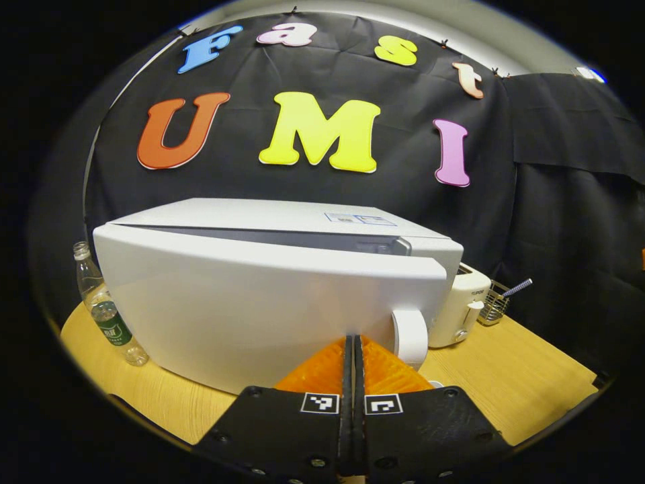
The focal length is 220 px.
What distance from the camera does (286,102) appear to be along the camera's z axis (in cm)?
51.8

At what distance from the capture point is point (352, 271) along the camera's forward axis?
0.388 feet

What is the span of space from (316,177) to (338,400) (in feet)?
1.941

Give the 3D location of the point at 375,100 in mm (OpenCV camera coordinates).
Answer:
(151, -539, 555)

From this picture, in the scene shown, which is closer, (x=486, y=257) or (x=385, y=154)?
(x=385, y=154)

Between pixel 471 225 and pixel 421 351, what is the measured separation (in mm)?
761

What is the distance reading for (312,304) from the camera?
123 mm

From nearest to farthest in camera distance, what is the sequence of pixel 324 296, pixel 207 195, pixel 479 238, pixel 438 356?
1. pixel 324 296
2. pixel 438 356
3. pixel 207 195
4. pixel 479 238

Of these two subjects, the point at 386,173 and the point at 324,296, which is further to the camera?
the point at 386,173

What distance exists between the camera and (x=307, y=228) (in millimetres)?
185

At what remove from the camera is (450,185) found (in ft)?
2.079

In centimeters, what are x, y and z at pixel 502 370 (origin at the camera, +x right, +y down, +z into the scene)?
(31.4, 27.4, 21.7)

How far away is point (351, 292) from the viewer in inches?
4.76

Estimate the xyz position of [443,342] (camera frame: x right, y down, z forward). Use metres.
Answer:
(0.210, 0.210, 0.304)

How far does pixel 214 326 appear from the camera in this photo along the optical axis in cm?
12.7

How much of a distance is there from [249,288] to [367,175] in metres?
0.575

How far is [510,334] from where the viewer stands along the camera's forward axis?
314 millimetres

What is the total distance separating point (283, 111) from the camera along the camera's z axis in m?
0.524

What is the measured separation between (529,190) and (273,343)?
1022mm

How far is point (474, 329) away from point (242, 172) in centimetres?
74.0

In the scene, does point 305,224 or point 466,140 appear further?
point 466,140

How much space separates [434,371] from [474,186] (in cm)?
73.4

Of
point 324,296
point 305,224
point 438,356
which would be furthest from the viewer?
point 438,356
